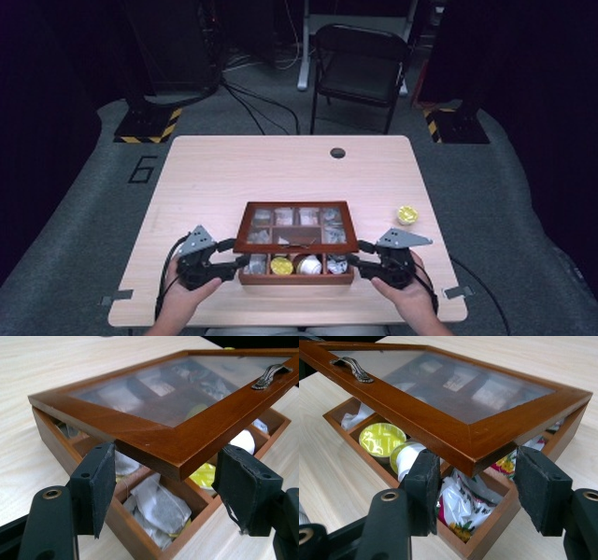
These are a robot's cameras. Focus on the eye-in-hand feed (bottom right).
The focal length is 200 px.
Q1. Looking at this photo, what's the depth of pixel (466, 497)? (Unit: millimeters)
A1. 174 millimeters

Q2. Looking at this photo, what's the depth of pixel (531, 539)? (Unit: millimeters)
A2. 179 millimeters

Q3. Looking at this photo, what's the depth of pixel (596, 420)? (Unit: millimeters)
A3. 250 millimeters

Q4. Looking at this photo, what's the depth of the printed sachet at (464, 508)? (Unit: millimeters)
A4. 170 millimeters

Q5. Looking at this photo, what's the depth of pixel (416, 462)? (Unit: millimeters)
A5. 81 millimeters

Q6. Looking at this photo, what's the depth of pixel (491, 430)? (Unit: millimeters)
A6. 97 millimeters

